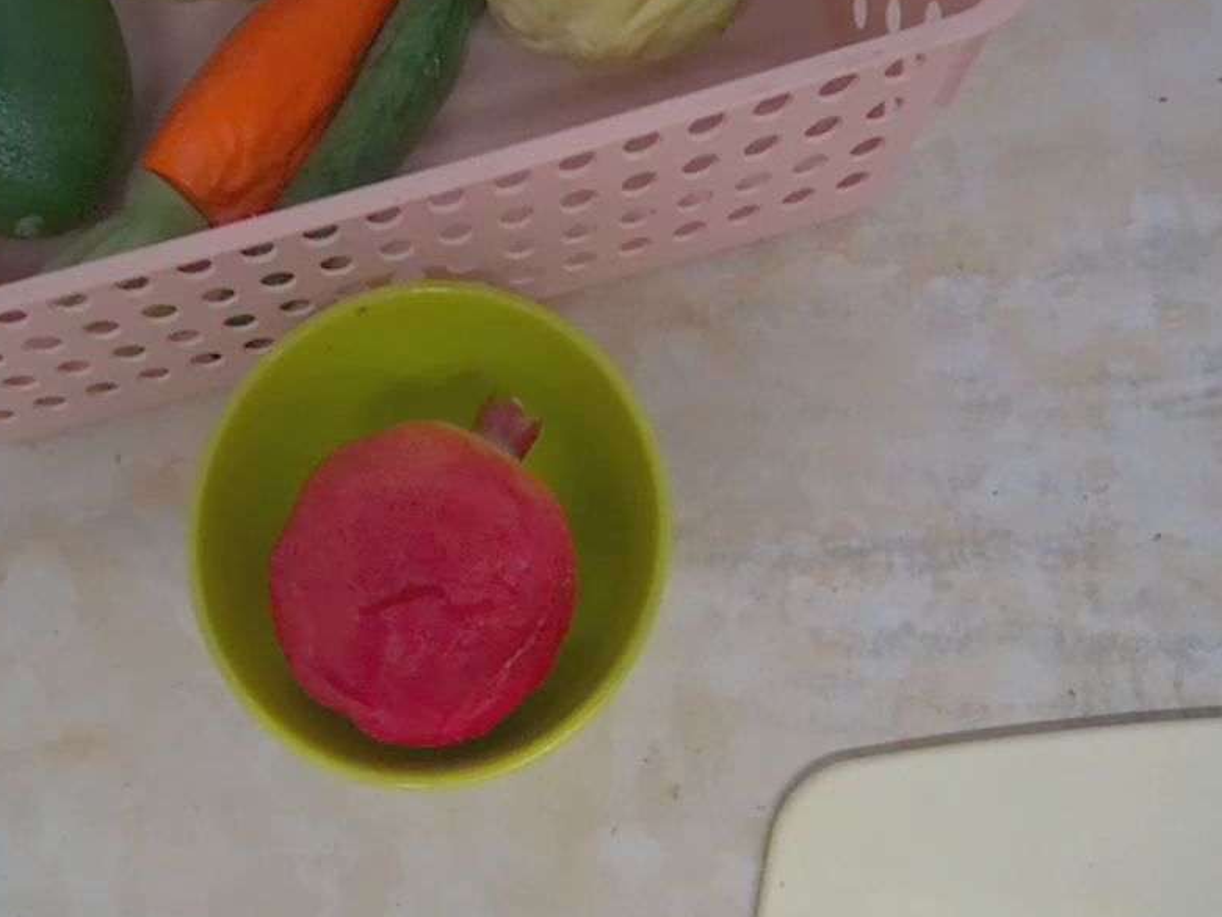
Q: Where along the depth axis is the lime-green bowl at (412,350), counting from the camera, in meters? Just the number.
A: 0.261
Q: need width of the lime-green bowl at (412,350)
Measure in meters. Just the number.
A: 0.109
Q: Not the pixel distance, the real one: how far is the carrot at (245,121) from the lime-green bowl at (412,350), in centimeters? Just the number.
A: 7.9
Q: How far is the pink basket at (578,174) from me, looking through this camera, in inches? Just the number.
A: 9.3
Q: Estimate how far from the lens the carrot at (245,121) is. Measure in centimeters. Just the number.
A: 28.1
